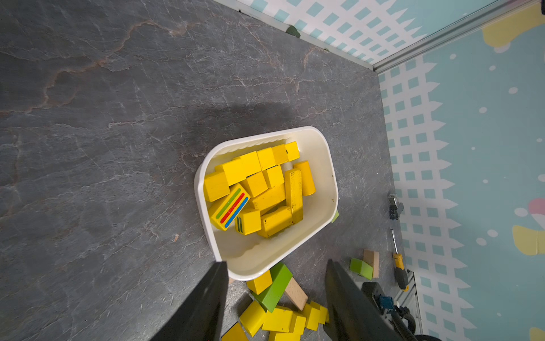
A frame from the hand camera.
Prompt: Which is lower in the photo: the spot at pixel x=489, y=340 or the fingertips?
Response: the spot at pixel x=489, y=340

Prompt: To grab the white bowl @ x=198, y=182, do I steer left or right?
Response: left

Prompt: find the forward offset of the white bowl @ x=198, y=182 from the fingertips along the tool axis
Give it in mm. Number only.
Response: 114

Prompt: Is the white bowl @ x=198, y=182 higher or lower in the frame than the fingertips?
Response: higher

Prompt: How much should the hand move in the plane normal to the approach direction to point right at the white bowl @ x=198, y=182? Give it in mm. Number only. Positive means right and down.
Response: (-83, 21)

